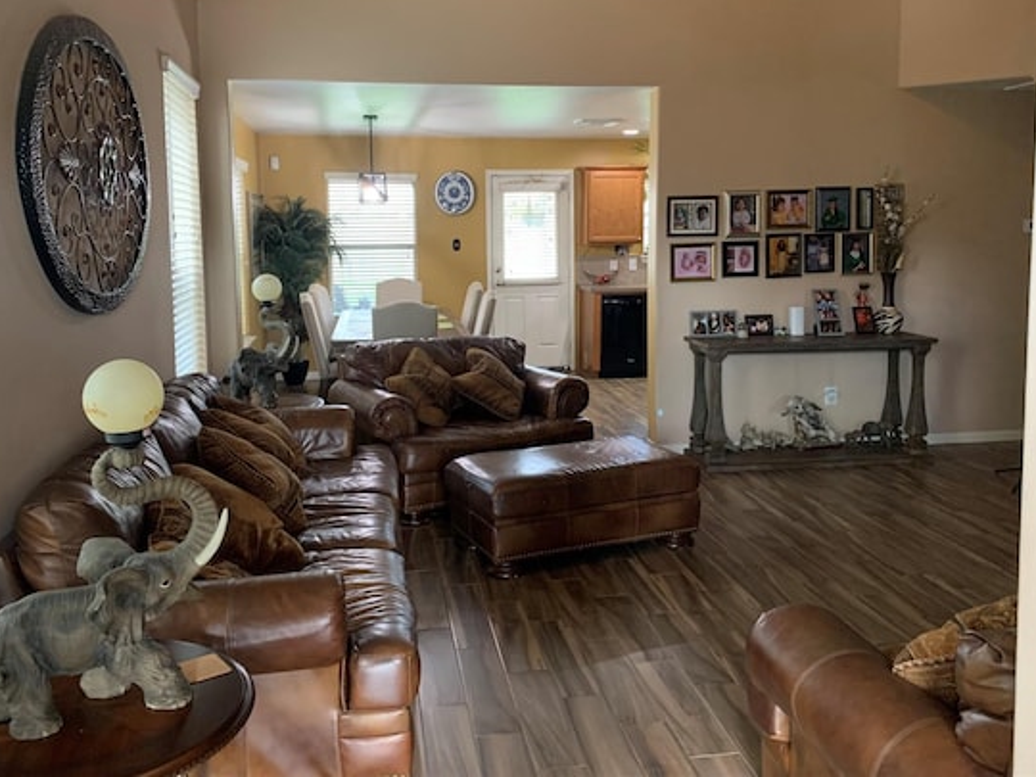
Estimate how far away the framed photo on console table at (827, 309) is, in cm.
609.8
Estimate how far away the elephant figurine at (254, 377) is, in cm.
458.6
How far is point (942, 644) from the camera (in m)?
1.838
